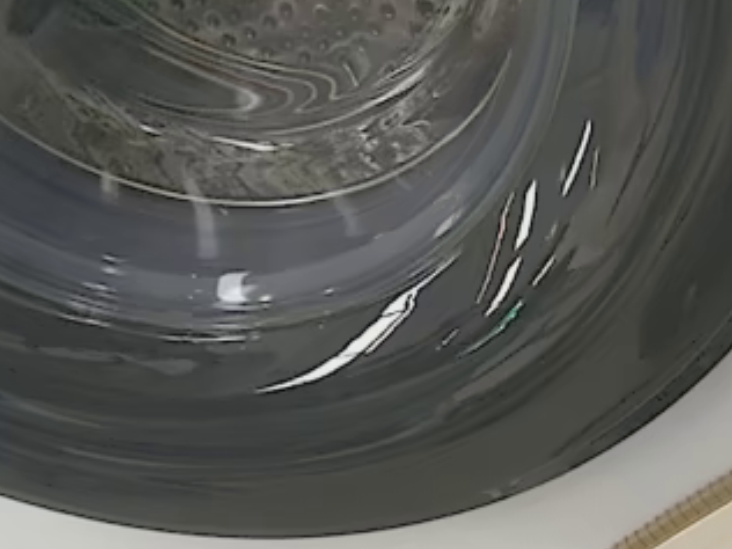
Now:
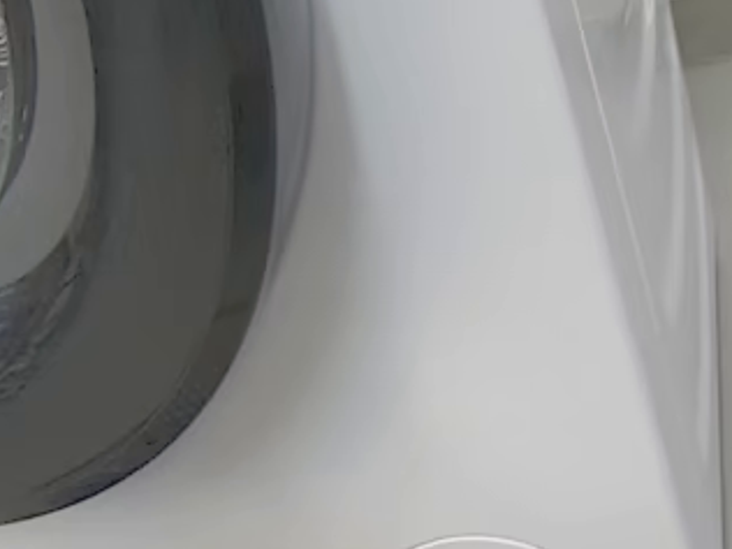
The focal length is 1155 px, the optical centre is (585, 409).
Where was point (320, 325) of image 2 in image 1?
out of view
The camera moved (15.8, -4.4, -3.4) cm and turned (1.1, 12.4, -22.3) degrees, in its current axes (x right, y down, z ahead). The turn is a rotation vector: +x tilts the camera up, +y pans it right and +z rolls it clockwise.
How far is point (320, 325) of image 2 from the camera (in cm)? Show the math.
Match in image 1: out of view, so can't triangulate
Estimated depth ~ 46.4 cm
